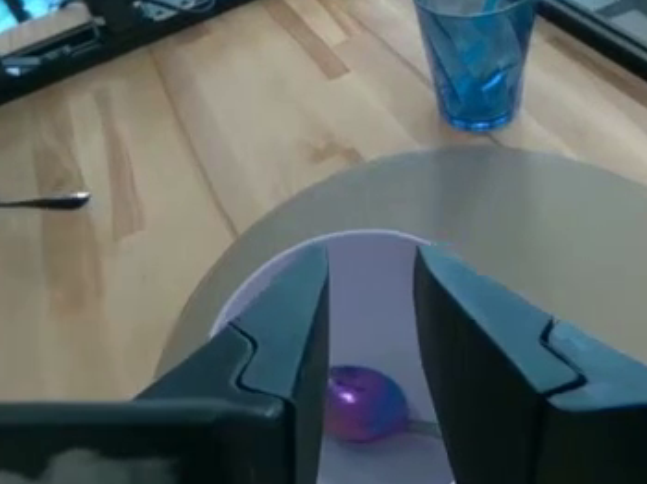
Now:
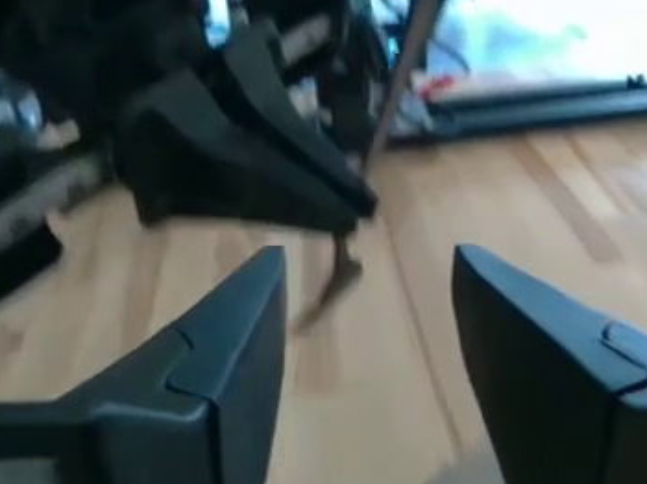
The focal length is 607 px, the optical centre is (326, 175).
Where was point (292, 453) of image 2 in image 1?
[120, 280]
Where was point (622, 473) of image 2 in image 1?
on the gripper
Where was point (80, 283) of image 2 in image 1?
out of view
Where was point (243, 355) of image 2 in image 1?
on the gripper
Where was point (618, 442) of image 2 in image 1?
on the gripper
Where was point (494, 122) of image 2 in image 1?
out of view
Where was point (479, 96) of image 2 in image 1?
out of view
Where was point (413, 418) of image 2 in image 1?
[202, 229]
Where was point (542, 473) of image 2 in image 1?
on the gripper
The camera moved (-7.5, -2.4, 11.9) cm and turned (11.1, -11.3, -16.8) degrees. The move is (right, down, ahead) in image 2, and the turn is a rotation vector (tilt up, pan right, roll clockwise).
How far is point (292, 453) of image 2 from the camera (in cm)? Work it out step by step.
In image 1: (120, 280)
Lens distortion: small
With the camera's turn undone = (120, 280) rotated by (-11.1, 11.3, 16.8) degrees = (201, 349)
Parallax in y = 349 − 453 = -104 px
Pixels from centre = 349 − 175 = 174 px
Depth = (focal length × move down − pixels from centre × move ahead) ÷ parallax = (607 × (-2.4) − 174 × 11.9) ÷ (-104) = (-1456.8 − 2070.6) ÷ (-104) = -3527.4 ÷ (-104) = 33.9 cm
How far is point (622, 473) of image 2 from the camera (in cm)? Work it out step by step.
In image 1: it moves with the camera, so can't triangulate
Depth by eye ≈ 6.3 cm
